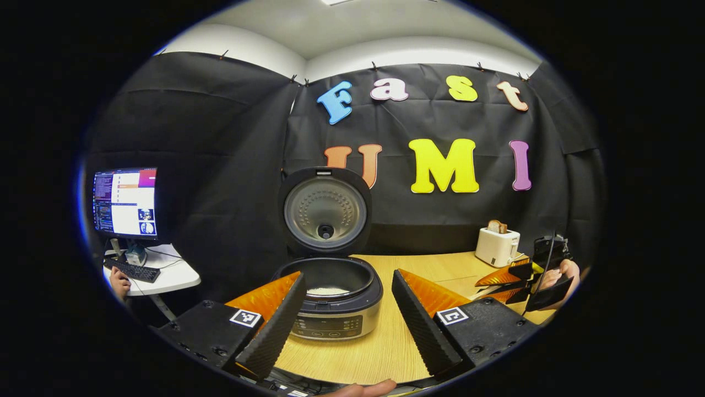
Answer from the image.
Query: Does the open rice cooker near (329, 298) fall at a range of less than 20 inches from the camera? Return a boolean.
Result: true
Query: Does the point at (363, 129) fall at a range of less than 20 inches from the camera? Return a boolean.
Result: false
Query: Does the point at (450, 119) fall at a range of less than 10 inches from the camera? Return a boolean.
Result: false
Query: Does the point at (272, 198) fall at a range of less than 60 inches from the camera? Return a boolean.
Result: true
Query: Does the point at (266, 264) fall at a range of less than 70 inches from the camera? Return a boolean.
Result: true
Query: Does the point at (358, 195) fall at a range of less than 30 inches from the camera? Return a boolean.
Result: true
